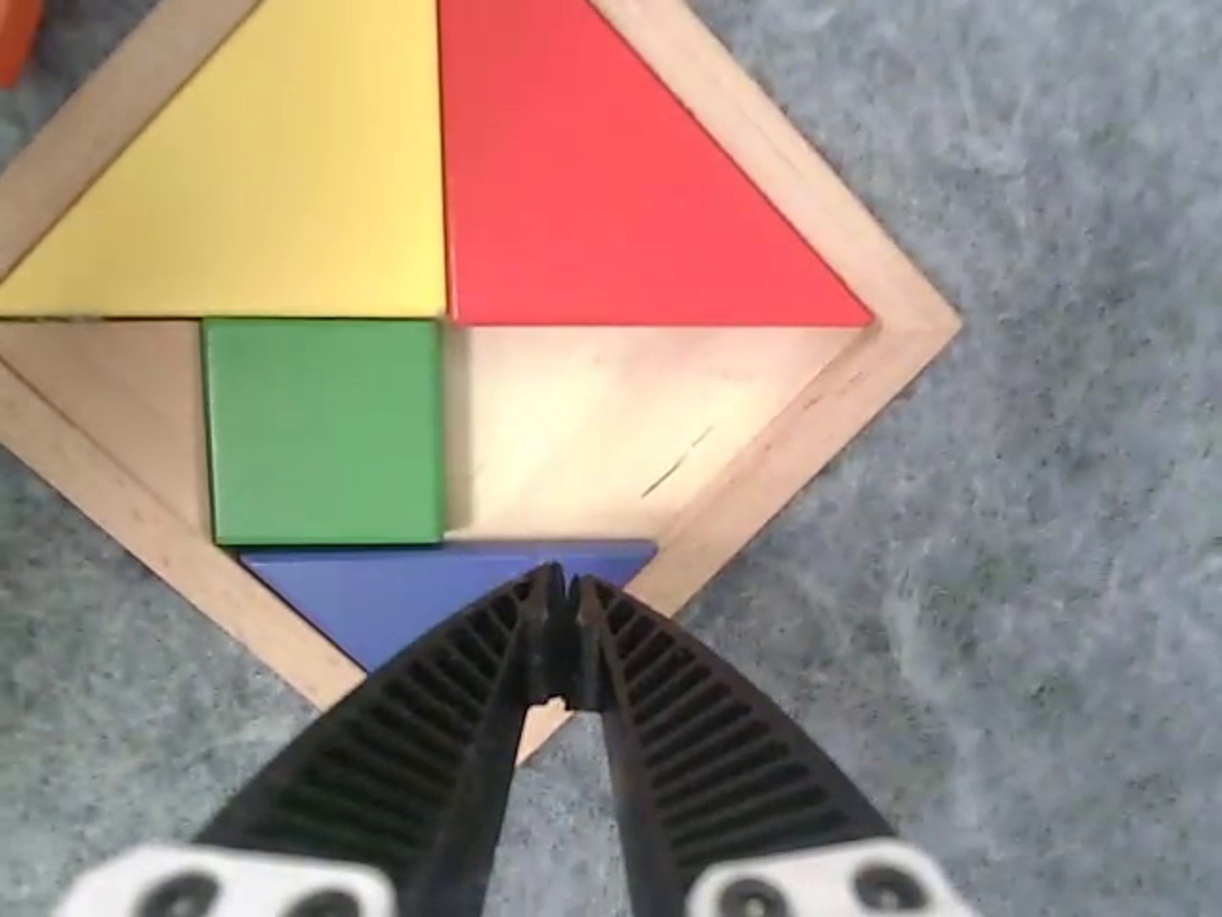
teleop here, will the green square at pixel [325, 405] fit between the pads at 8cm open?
Yes.
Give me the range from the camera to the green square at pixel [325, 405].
~13.7cm.
